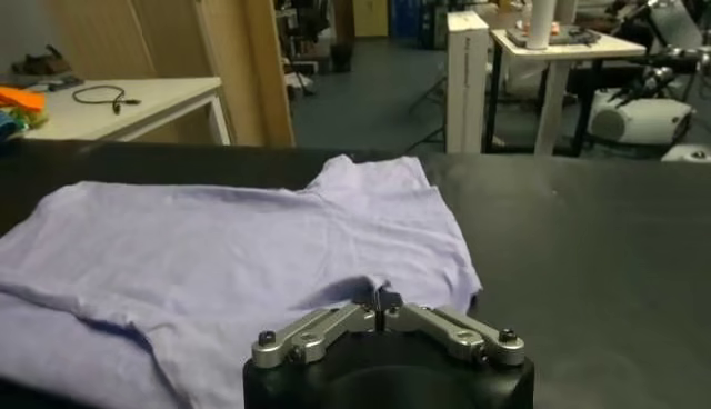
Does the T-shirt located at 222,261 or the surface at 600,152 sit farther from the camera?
the surface at 600,152
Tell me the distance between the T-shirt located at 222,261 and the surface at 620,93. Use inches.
roughly 81 inches
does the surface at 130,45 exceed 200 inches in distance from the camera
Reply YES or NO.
NO
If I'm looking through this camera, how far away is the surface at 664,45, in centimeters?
roughly 207 centimeters
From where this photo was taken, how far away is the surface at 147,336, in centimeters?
roughly 27 centimeters
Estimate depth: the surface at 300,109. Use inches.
roughly 141 inches
